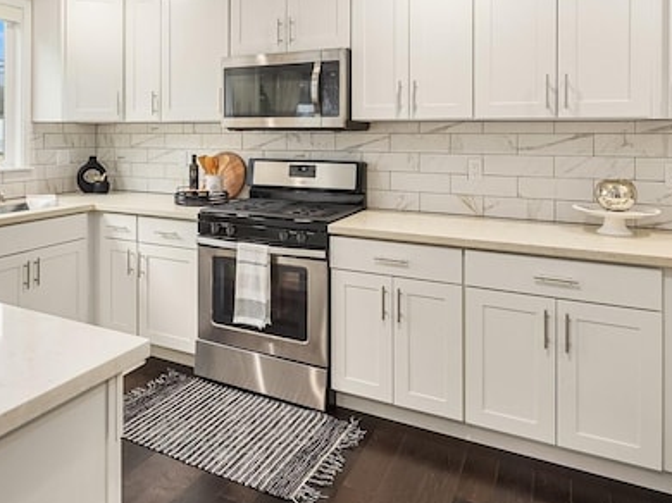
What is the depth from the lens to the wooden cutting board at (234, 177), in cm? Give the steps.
Opposite edges: (232, 151), (233, 198)
Real size across the line of sight: about 30.5 cm
Size in pixels = sqrt((233 - 232)^2 + (198 - 151)^2) = 47 px
Focal length: about 590 px
Distance from the camera = focal length * real size / size in pixels = 590 * 30.5 / 47 = 382.9 cm
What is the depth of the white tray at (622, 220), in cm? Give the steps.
Opposite edges: (571, 206), (661, 212)
Real size across the line of sight: about 38.7 cm
Size in pixels = sqrt((661 - 571)^2 + (212 - 206)^2) = 90 px
Distance from the camera = focal length * real size / size in pixels = 590 * 38.7 / 90 = 253.7 cm
